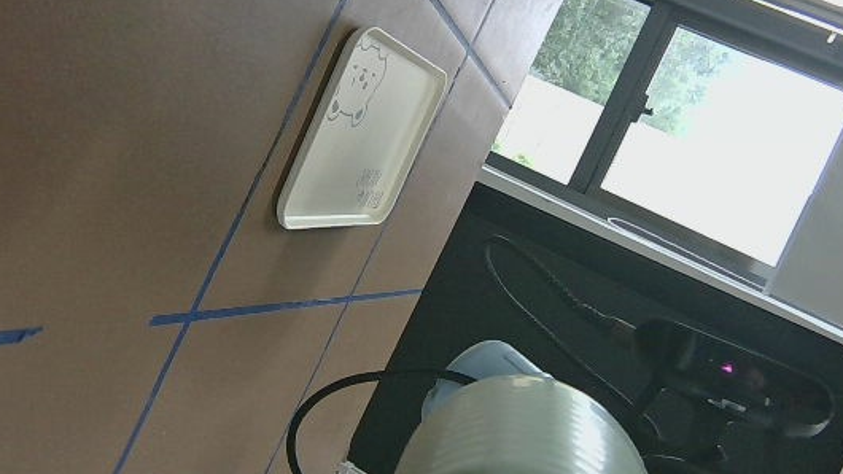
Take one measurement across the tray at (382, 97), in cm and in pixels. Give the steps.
Actual size ≈ 22.4 cm
Edges: (324, 227), (404, 47)
Size in the image = √((404 − 324)² + (227 − 47)²) = 197 px
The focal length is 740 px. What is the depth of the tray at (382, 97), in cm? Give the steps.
Distance from the camera = focal length × actual size / size in the image = 740 × 22.4 / 197 = 84.1 cm
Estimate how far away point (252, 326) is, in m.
0.798
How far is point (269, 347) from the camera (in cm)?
86.8
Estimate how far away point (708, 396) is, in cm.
35.9
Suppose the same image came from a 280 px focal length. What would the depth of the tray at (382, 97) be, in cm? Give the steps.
Distance from the camera = focal length × actual size / size in the image = 280 × 22.4 / 197 = 31.8 cm
